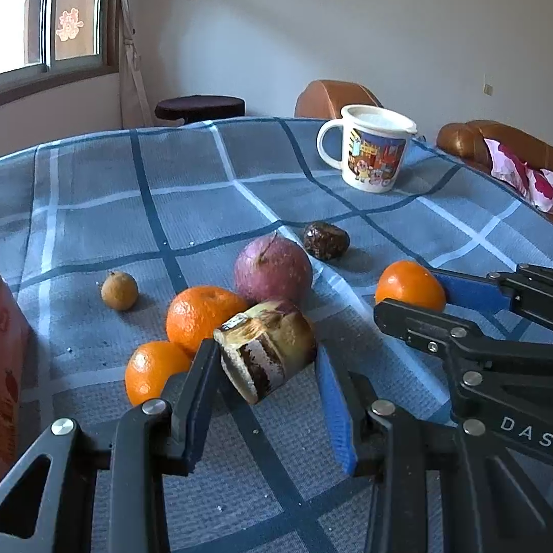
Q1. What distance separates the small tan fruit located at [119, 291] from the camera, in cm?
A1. 18.4cm

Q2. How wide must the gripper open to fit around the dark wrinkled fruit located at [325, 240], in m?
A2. 0.038m

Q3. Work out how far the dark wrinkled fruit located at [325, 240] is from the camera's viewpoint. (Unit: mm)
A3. 245mm

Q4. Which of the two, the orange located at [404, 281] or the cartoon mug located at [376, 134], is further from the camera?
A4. The cartoon mug

